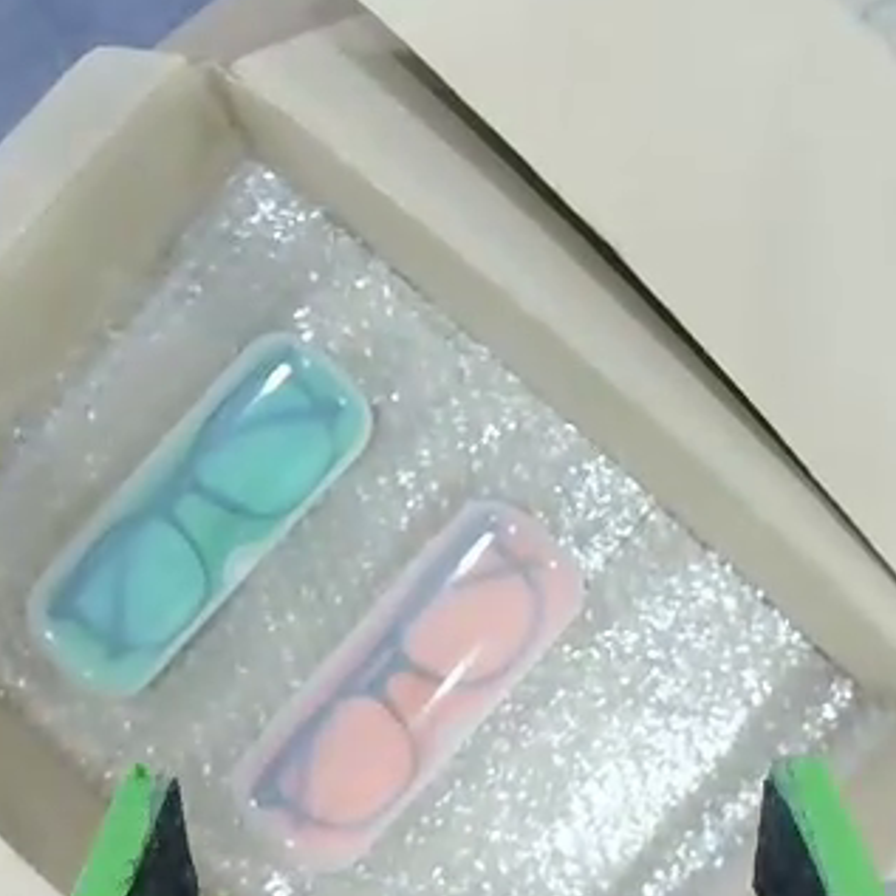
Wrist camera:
> Tell me how wide the mint case at pixel <204, 518> is. Use centimeters. Tell me briefly.
Close to 6.4 centimeters.
> How far does the mint case at pixel <204, 518> lie from the point of view of this shot? Use centimeters. Tell me briefly.
Close to 41.7 centimeters.
> I want to know how far the pink case at pixel <411, 688> is from the camera. Use centimeters. Answer in a sentence.
The pink case at pixel <411, 688> sits about 41.4 centimeters away.
> how long the mint case at pixel <204, 518> is? Use centimeters. Tell me briefly.
Roughly 17.4 centimeters at its longest.
